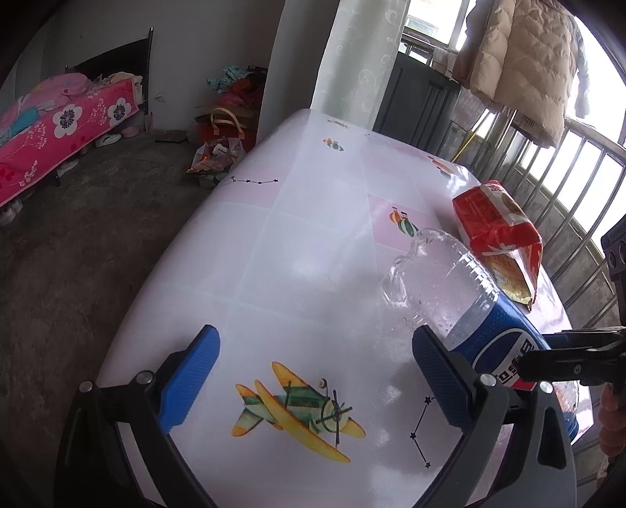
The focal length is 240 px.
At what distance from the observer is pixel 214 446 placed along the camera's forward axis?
0.081 meters

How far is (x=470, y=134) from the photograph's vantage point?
1060 millimetres

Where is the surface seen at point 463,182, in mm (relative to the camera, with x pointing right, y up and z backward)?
(364, 197, -478)

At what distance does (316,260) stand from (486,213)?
22.0 cm

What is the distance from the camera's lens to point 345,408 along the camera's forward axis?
11.0 centimetres

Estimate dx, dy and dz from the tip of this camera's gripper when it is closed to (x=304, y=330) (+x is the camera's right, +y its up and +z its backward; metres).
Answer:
(-0.005, -0.005, -0.008)

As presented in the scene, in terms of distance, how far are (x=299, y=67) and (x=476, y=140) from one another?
1348mm

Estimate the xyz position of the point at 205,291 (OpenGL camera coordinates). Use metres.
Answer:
(-0.066, -0.017, -0.138)

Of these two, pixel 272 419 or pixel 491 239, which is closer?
pixel 272 419

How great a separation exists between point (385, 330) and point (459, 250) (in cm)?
7.3

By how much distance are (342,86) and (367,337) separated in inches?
34.21

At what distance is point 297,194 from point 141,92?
205.5 centimetres

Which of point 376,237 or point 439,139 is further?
point 439,139

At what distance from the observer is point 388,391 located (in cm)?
12.2

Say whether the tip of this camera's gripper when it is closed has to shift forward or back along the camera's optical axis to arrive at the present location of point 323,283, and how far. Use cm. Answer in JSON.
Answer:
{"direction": "forward", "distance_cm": 3.6}

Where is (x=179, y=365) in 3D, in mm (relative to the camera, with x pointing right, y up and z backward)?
(-48, -37, -72)

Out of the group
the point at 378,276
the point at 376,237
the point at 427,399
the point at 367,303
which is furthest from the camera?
the point at 376,237

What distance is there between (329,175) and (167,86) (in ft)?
6.197

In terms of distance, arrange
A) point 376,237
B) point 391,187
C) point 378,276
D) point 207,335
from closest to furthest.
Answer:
point 207,335, point 378,276, point 376,237, point 391,187

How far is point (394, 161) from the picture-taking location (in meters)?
0.409

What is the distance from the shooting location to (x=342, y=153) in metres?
0.357

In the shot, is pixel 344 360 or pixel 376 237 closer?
pixel 344 360

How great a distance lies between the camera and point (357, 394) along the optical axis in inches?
4.62

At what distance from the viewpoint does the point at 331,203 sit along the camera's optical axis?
0.241 meters

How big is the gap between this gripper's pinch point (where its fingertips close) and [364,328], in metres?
0.039

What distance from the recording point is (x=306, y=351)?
129 mm

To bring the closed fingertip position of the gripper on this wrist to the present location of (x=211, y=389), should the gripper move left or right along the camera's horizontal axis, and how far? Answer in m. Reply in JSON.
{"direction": "left", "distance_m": 0.050}
